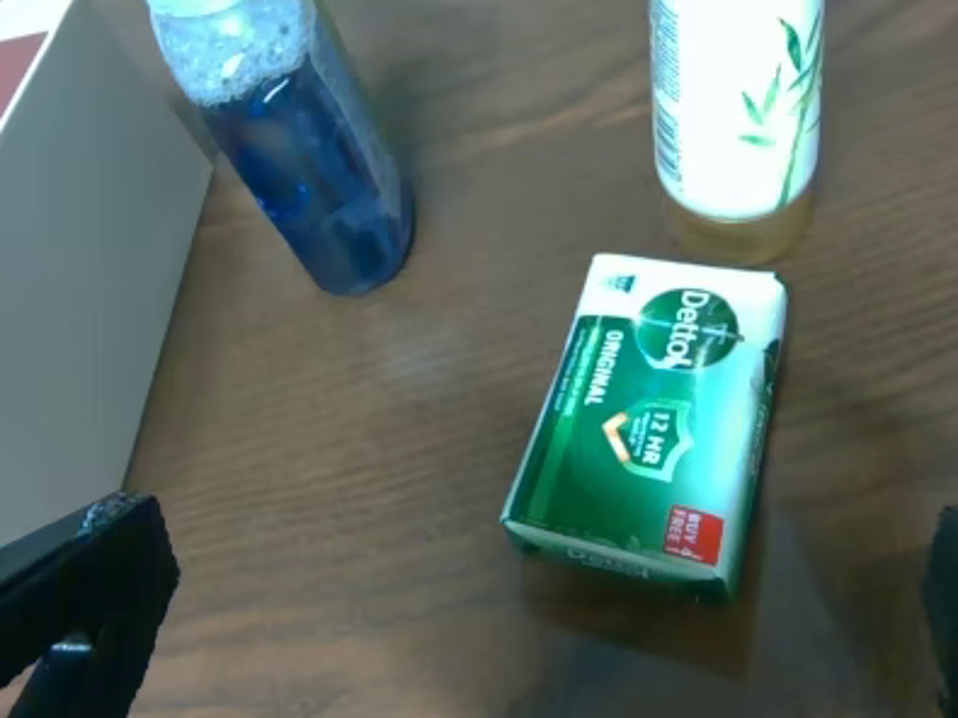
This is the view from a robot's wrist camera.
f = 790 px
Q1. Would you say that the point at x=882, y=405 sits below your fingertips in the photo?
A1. no

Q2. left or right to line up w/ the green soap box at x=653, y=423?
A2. right

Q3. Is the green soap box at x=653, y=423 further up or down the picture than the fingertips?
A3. up

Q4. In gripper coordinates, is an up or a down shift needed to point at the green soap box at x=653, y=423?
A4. down

